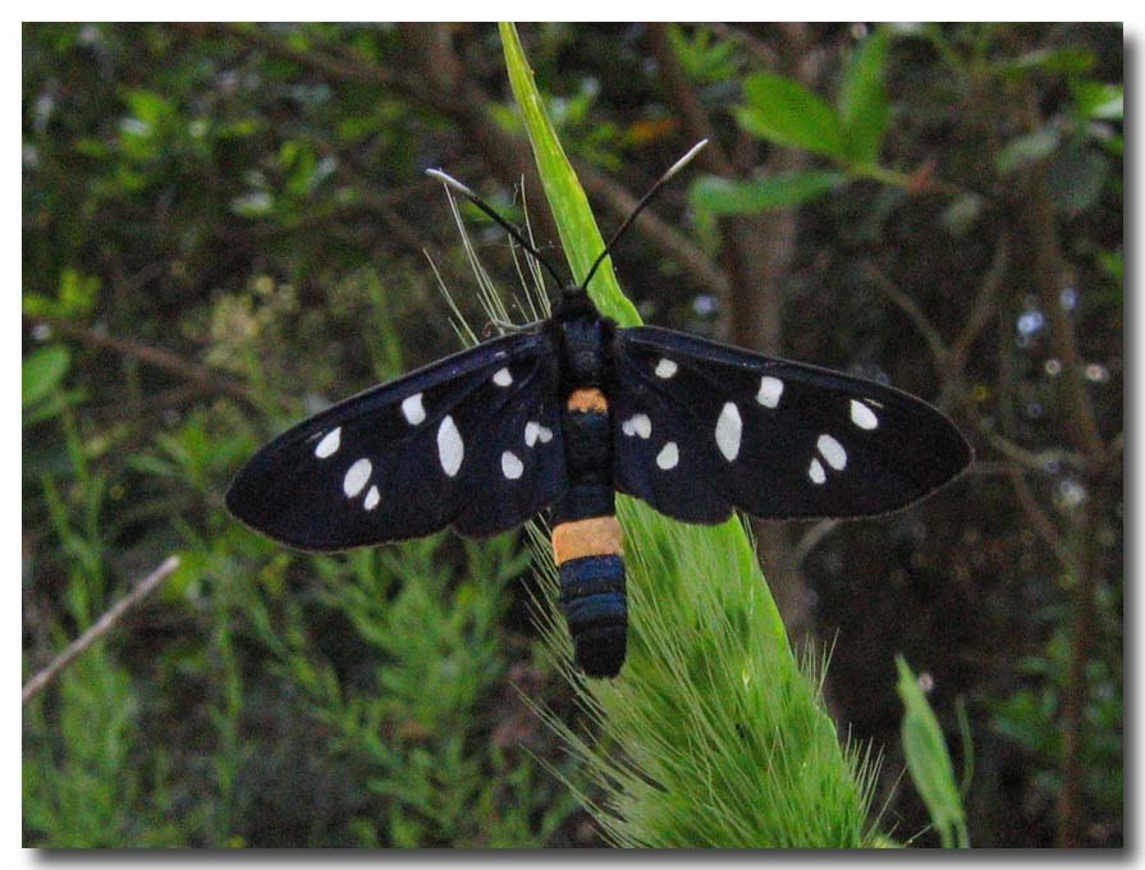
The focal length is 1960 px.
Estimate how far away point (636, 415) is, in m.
0.109
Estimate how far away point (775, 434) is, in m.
0.104
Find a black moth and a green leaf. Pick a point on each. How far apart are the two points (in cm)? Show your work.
Black moth: pixel (595, 449), depth ≈ 10.5 cm
Green leaf: pixel (564, 188), depth ≈ 8.8 cm
Offset across the image ≈ 1.2 cm
Depth offset = 10.5 - 8.8 = 1.7 cm
Straight-line distance = √(offset across the image² + depth offset²) = √(1.2² + 1.7²) = 2.1 cm
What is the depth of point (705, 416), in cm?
10.8
